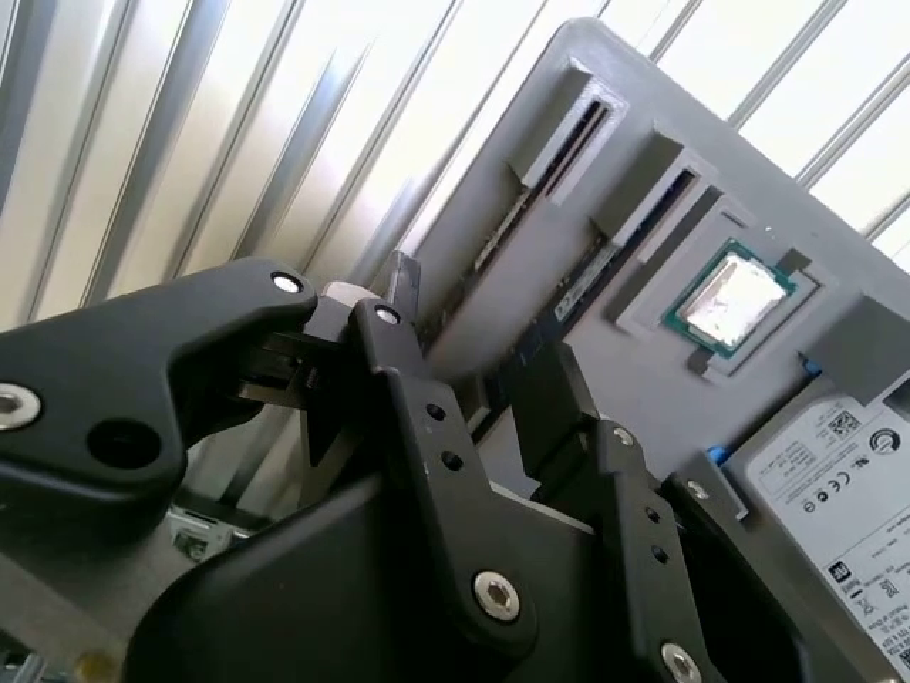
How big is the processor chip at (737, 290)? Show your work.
Physical size ~ 3.6 cm
Opposite edges: (693, 338), (763, 264)
Size in pixels = sqrt((763 - 693)**2 + (338 - 264)**2) = 102 px
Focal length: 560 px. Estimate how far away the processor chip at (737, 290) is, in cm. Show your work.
Depth = focal length * physical size / size in pixels = 560 * 3.6 / 102 = 19.8 cm
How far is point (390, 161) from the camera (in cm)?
19.0
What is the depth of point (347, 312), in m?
0.119
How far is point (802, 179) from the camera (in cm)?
20.3
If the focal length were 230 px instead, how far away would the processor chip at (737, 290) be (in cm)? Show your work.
Depth = focal length * physical size / size in pixels = 230 * 3.6 / 102 = 8.1 cm
